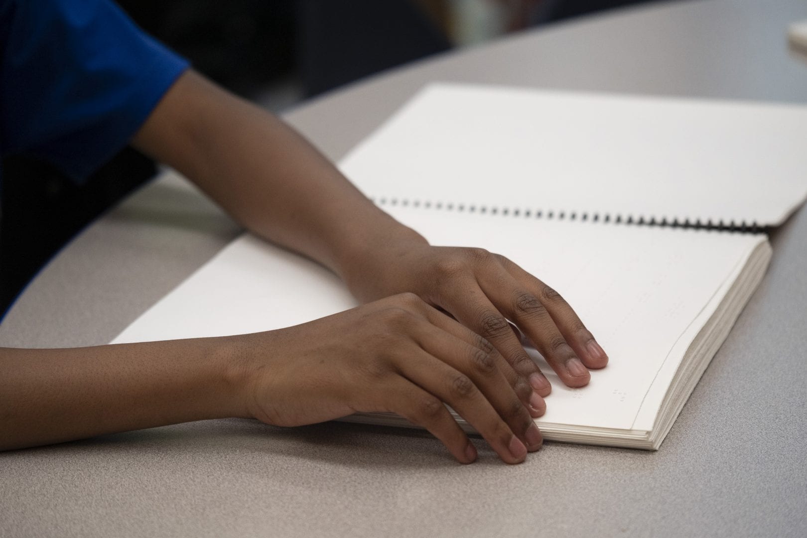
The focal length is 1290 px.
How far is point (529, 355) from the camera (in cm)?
61.7
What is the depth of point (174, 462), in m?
0.58
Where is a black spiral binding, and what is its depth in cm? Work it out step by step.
Pixel: (580, 216)
Opposite edges: (373, 200), (767, 229)
Apparent size = sqrt((767 - 373)^2 + (229 - 200)^2) = 395 px
Actual size ≈ 23.0 cm
Depth = focal length * actual size / apparent size = 1290 * 23.0 / 395 = 75.1 cm
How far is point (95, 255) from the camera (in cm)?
75.9
